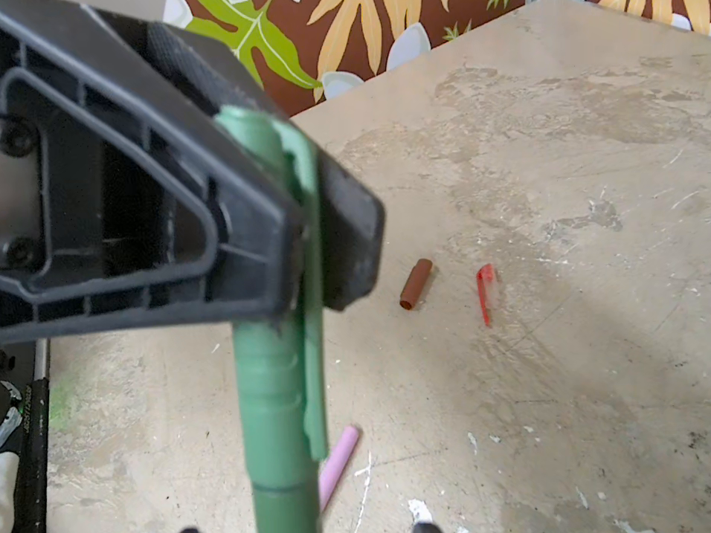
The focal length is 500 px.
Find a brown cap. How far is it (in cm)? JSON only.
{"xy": [416, 284], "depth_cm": 37.7}
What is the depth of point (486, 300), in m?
0.358
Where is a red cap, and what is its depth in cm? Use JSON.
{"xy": [484, 293], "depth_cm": 36.1}
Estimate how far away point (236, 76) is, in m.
0.113
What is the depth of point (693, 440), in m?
0.264
